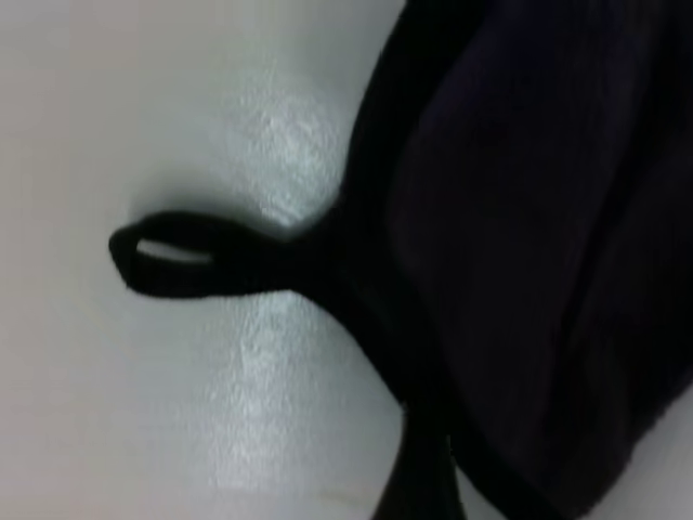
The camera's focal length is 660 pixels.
Tell me how far into the scene point x=326, y=412 sits, measured from the camera. (in cm) Just the number. 18.6
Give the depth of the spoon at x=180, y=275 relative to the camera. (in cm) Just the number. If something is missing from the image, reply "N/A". N/A
